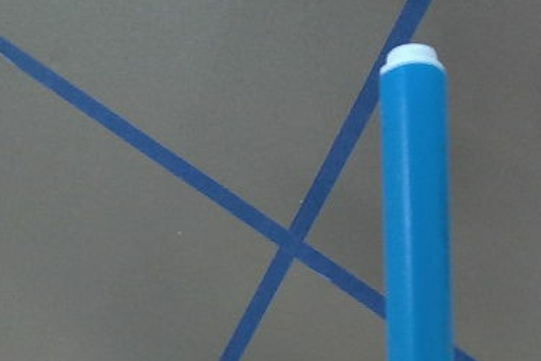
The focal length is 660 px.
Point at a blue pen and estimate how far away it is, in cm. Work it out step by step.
Position in the image: (419, 309)
Endpoints: (386, 328), (452, 326)
Apparent size = √((452 − 386)² + (328 − 326)²) = 66 px
Actual size ≈ 1.5 cm
Depth = focal length × actual size ÷ apparent size = 660 × 1.5 ÷ 66 = 15.0 cm
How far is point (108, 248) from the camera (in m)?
0.38
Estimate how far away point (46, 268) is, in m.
0.40
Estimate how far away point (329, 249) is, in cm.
33.8
